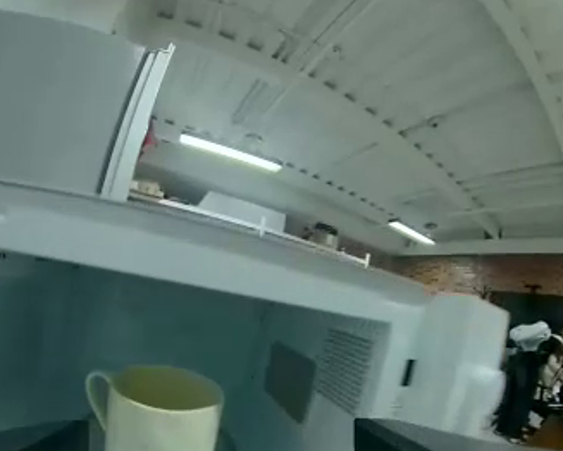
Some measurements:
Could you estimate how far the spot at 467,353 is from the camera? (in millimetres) About 165 mm from the camera.
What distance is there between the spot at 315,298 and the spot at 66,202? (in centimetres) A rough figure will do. I'd say 13 cm.
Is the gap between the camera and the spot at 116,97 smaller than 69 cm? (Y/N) Y
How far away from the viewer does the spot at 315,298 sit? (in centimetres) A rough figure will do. I'd say 14 cm.
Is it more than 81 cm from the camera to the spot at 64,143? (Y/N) N
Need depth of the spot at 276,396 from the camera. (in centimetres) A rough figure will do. 27 cm from the camera.
